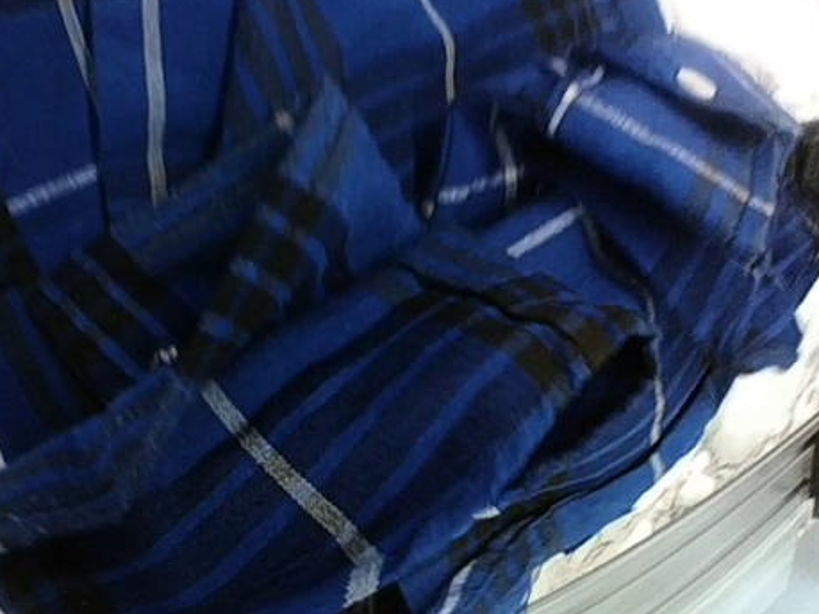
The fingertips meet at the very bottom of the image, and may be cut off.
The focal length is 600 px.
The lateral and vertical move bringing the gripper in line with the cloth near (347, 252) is one millimetre to the right and forty-one millimetres up.
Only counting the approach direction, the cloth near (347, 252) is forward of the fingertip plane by forty-nine millimetres.
